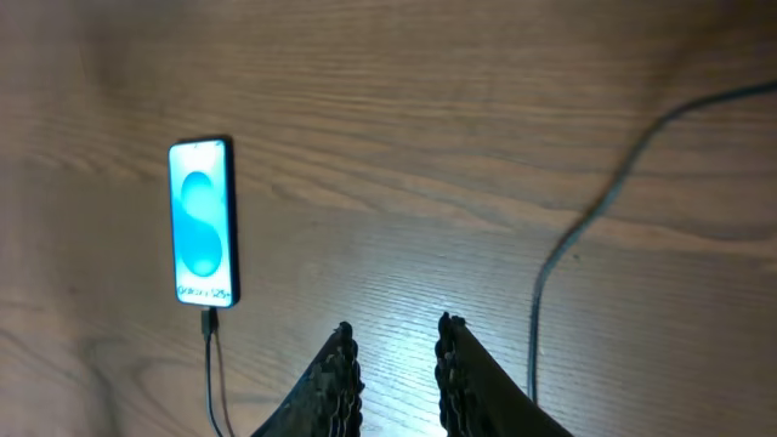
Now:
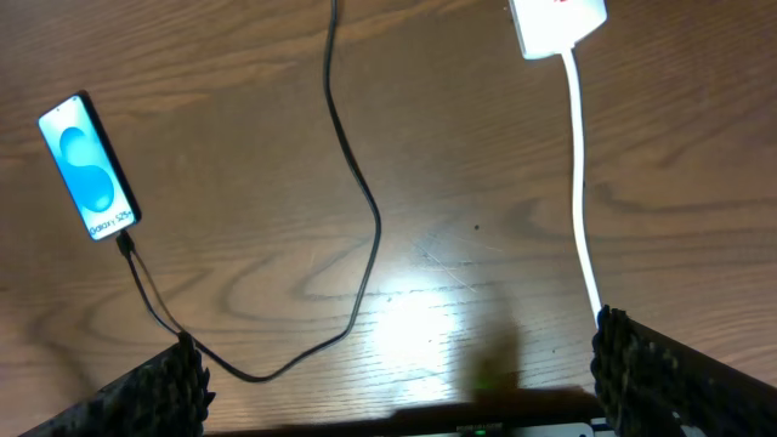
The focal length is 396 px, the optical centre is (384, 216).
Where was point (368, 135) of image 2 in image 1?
[572, 367]
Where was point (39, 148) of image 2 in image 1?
[159, 174]
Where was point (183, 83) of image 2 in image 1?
[350, 183]
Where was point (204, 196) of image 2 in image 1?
[321, 321]
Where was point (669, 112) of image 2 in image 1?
out of view
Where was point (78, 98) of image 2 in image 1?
[221, 145]
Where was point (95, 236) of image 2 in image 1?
[181, 296]
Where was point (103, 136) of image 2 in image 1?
[232, 198]
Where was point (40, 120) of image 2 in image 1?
[173, 148]
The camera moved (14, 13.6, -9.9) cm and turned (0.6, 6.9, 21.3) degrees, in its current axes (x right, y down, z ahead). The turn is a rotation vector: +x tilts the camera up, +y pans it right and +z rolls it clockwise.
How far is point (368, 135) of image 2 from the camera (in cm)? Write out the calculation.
Same point in image 1: (572, 367)
Lens distortion: small
With the camera's turn undone = (572, 367) rotated by (-0.6, -6.9, -21.3) degrees = (558, 297)
Shift in x = 558 − 368 = 190 px
Pixels from centre = 558 − 384 = 174 px
Depth = (focal length × move right − pixels from centre × move ahead) / shift = (396 × 14 − 174 × (-9.9)) / 190 = (5544 − (-1722.6)) / 190 = 7266.6 / 190 = 38.2 cm
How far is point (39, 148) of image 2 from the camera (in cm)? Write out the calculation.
Same point in image 1: (159, 174)
Lens distortion: small
With the camera's turn undone = (159, 174) rotated by (-0.6, -6.9, -21.3) degrees = (93, 276)
Shift in y = 276 − 148 = 128 px
Pixels from centre = 276 − 216 = 60 px
Depth = (focal length × move down − pixels from centre × move ahead) / shift = (396 × 13.6 − 60 × (-9.9)) / 128 = (5385.6 − (-594)) / 128 = 5979.6 / 128 = 46.7 cm
